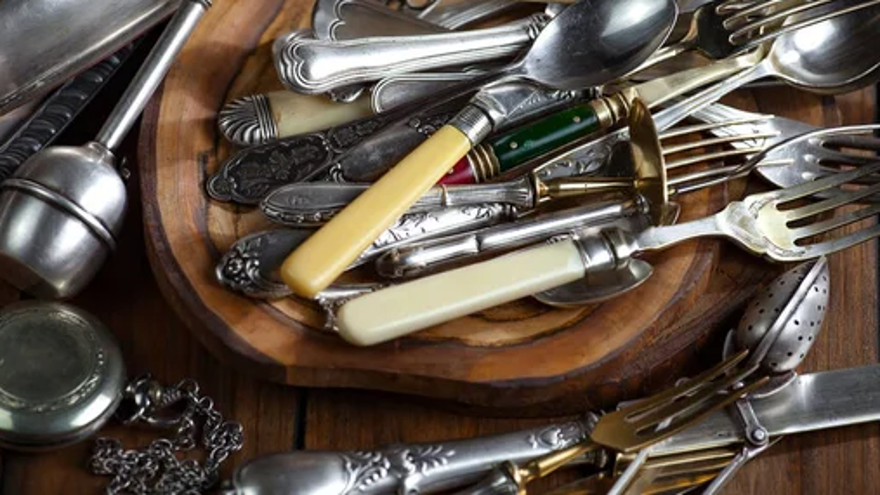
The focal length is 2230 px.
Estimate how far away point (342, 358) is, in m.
0.616
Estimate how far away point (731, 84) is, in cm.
65.5
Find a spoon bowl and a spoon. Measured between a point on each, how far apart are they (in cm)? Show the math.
Spoon bowl: at (599, 39), depth ≈ 64.6 cm
Spoon: at (549, 61), depth ≈ 64.7 cm
Difference in the image plane ≈ 1.6 cm
Depth difference = 64.7 - 64.6 = 0.1 cm
Straight-line distance = √(difference in the image plane² + depth difference²) = √(1.6² + 0.1²) = 1.6 cm
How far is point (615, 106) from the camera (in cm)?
63.6
